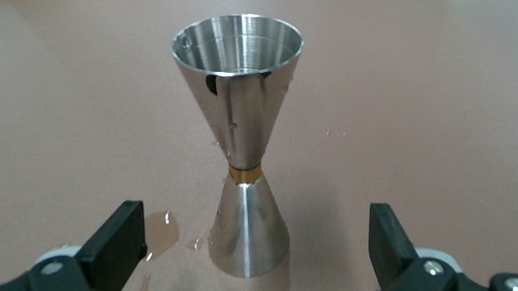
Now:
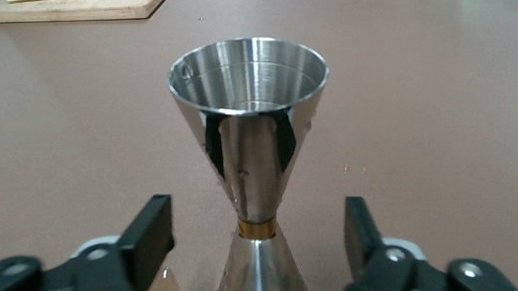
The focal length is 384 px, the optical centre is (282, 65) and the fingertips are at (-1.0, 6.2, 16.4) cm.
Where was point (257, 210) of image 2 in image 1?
[244, 157]
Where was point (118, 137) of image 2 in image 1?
[122, 101]
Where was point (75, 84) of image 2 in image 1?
[79, 52]
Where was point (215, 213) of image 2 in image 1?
[210, 168]
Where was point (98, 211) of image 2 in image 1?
[106, 165]
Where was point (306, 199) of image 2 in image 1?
[290, 158]
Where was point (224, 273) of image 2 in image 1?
[217, 213]
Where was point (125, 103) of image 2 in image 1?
[127, 71]
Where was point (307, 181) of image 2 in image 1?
[292, 143]
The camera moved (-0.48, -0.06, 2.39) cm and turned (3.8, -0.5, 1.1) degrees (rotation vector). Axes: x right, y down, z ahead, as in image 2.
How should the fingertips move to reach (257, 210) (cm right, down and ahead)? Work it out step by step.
Match in image 1: (244, 157)
Lens distortion: small
Corrected for the turn = (244, 157) rotated by (-3.8, 0.5, -1.1) degrees = (249, 185)
Shift in y = 185 - 210 = -25 px
Pixels from centre = 185 - 65 = 120 px
Depth = (focal length * move down - pixels from centre * move ahead) / shift = (384 * (-0.06) - 120 * 2.39) / (-25) = (-23.04 - 286.8) / (-25) = -309.84 / (-25) = 12.4 cm
Right of the camera = (x - centre x) * depth / focal length = (257 - 282) * 12.4 / 384 = -0.8 cm
Down from the camera = (y - centre y) * depth / focal length = (210 - 65) * 12.4 / 384 = 4.7 cm
From the fingertips = (right, down, depth) - fingertips = (-0.8, 4.7, 12.4) - (-1.0, 6.2, 16.4) = (0.2, -1.5, -4.0) cm
Between the fingers? no
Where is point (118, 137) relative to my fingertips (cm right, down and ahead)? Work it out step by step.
Match in image 1: (122, 101)
Lens distortion: small
Corrected for the turn = (122, 101) rotated by (-3.8, 0.5, -1.1) degrees = (126, 130)
Shift in x = 126 - 118 = 8 px, too small to triangulate
Depth: about 27.1 cm
Right of the camera: about -11.7 cm
Down from the camera: about 5.2 cm
From the fingertips = (right, down, depth) - fingertips = (-11.7, 5.2, 27.1) - (-1.0, 6.2, 16.4) = (-10.7, -1.0, 10.7) cm
Between the fingers? no
